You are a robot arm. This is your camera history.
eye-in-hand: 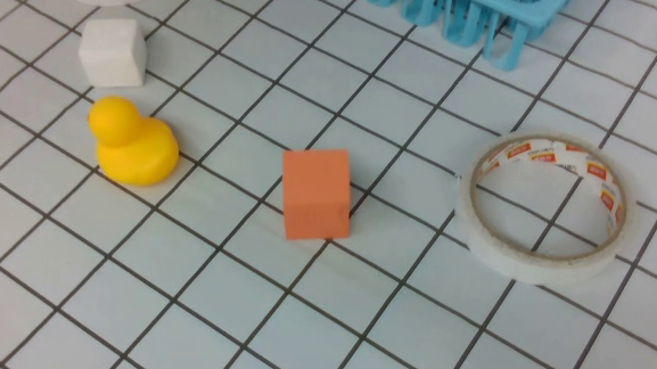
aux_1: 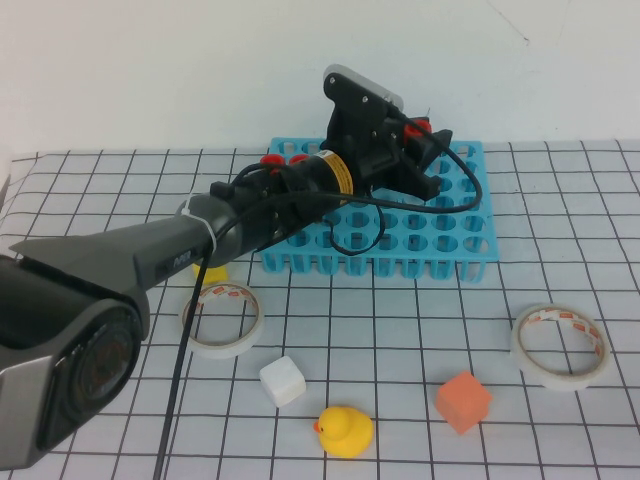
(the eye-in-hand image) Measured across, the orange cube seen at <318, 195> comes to 1.4 inches.
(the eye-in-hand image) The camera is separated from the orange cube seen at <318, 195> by 14.4 inches.
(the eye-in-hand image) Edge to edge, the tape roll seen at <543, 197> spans 3.6 inches.
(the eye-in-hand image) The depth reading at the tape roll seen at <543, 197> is 15.9 inches.
